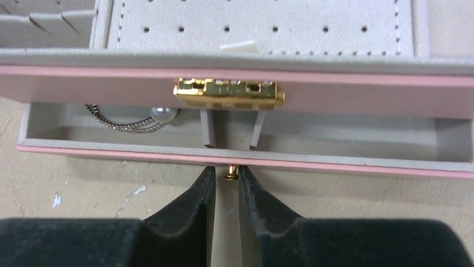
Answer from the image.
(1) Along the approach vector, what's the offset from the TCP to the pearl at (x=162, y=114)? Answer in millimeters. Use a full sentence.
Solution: The gripper's remaining advance to be level with the pearl at (x=162, y=114) is 22mm.
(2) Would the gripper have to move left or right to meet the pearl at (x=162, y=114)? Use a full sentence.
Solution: The pearl at (x=162, y=114) is positioned to the gripper's left.
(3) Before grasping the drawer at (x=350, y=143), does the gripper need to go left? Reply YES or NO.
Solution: NO
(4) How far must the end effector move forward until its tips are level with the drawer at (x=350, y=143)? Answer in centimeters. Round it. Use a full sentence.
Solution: Looking down the gripper's axis, the fingertips are behind the drawer at (x=350, y=143) by 1cm.
